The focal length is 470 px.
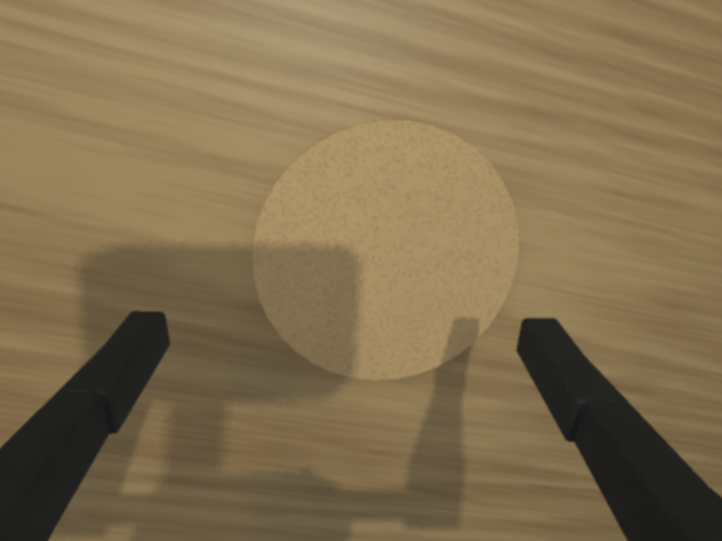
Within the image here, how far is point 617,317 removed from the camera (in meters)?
0.188

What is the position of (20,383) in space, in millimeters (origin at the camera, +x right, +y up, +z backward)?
(-118, -39, -161)

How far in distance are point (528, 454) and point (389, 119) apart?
0.487 feet

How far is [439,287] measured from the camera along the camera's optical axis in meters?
0.169

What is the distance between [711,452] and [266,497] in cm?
19.5

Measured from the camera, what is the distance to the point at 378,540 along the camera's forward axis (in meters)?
0.206

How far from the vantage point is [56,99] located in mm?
136

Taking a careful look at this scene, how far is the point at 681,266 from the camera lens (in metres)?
0.185

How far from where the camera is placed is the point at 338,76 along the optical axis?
0.146 meters

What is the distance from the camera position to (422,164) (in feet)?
0.506

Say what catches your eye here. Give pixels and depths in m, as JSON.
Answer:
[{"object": "coaster", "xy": [385, 250], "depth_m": 0.161}]

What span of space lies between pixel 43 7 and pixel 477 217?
144 mm

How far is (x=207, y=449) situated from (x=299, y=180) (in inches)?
4.29

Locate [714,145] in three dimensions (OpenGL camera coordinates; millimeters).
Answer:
(125, 44, -172)

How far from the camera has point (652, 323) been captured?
0.192m
